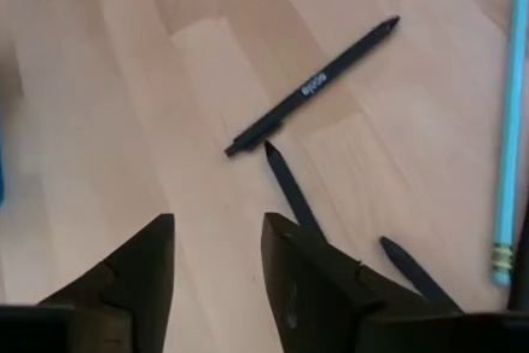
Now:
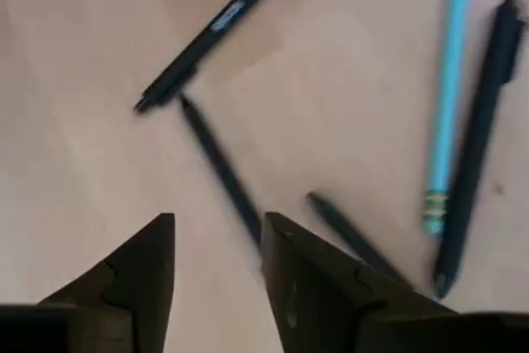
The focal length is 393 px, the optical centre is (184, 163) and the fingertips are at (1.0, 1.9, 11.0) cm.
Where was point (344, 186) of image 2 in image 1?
[416, 236]
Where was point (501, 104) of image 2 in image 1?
out of view
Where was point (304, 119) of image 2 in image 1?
[378, 173]
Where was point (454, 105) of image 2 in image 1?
[516, 172]
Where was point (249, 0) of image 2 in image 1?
[331, 74]
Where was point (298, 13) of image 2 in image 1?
[375, 87]
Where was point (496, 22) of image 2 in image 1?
out of view
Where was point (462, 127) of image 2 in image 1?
[525, 192]
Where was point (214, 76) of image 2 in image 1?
[297, 131]
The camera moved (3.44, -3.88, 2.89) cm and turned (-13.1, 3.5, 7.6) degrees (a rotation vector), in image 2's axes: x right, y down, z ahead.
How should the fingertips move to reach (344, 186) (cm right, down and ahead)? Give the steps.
In image 1: (416, 236)
Lens distortion: small
Without the rotation = (416, 236) rotated by (13.1, -3.5, -7.6) degrees = (385, 116)
Disparity in y = 116 - 186 = -70 px
Pixels from centre = 116 - 163 = -47 px
Depth = (focal length · move down - pixels from centre · move ahead) / disparity = (393 · (-3.88) - (-47) · 2.89) / (-70) = (-1524.84 - (-135.83)) / (-70) = -1389.01 / (-70) = 19.8 cm
Right of the camera = (x - centre x) · depth / focal length = (344 - 184) · 19.8 / 393 = 8.1 cm
Down from the camera = (y - centre y) · depth / focal length = (186 - 163) · 19.8 / 393 = 1.2 cm
From the fingertips = (right, down, depth) - fingertips = (8.1, 1.2, 19.8) - (1.0, 1.9, 11.0) = (7.1, -0.7, 8.8) cm
If I closed now, would that point be between the fingertips? no
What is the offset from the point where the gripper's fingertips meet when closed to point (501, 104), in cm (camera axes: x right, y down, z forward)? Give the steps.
In image 1: out of view, so can't triangulate
Depth ≈ 17.8 cm
Right of the camera ≈ 14.6 cm
Down from the camera ≈ -2.7 cm
From the fingertips = (right, down, depth) - fingertips = (14.6, -2.7, 17.8) - (1.0, 1.9, 11.0) = (13.6, -4.6, 6.8) cm
If I closed now, would that point be between the fingertips? no
